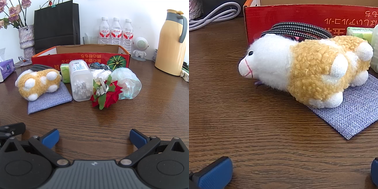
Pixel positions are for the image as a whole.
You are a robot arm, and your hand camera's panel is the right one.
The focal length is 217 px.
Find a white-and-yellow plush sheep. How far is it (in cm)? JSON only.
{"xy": [307, 68], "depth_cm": 18.1}
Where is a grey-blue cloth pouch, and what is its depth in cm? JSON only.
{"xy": [362, 106], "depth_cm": 20.6}
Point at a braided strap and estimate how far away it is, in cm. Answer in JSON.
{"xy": [298, 30], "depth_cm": 23.3}
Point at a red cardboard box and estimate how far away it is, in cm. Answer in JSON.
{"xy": [333, 13], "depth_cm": 29.7}
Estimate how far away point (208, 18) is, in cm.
44.7
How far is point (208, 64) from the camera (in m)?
0.290
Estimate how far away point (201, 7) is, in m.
0.528
